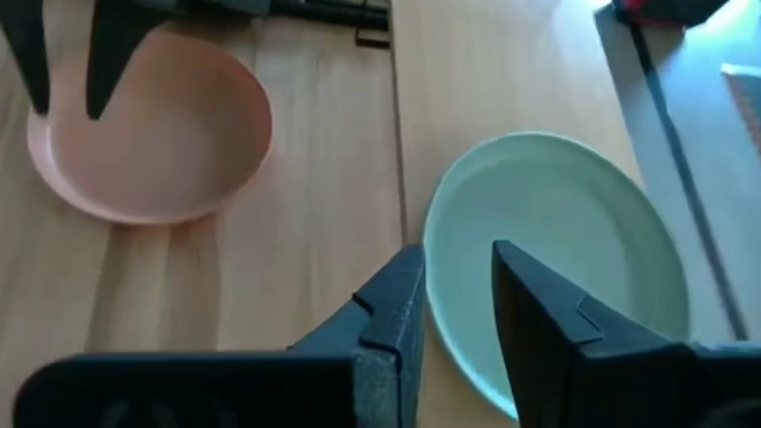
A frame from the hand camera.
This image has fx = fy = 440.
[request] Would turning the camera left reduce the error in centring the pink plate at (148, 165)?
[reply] yes
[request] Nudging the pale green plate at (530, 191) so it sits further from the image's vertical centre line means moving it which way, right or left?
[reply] right
